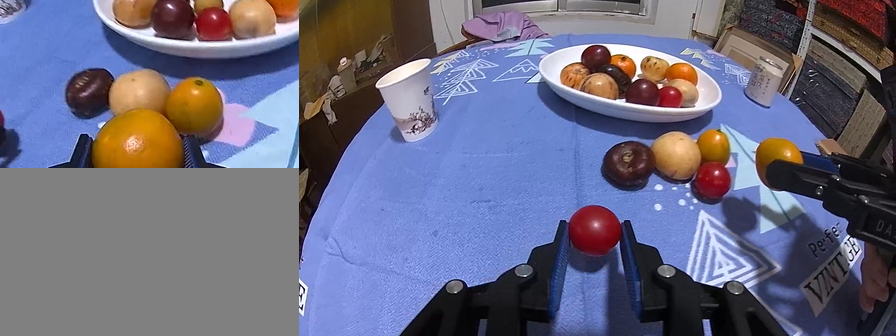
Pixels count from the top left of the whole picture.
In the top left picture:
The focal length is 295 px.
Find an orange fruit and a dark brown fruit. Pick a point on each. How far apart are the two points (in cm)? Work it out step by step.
Orange fruit: pixel (138, 154), depth ≈ 10.5 cm
Dark brown fruit: pixel (87, 92), depth ≈ 21.6 cm
Offset across the image ≈ 4.0 cm
Depth offset = 21.6 - 10.5 = 11.1 cm
Straight-line distance = √(offset across the image² + depth offset²) = √(4.0² + 11.1²) = 11.8 cm
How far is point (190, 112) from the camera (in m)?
0.174
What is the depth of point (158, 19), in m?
0.247
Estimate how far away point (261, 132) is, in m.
0.183
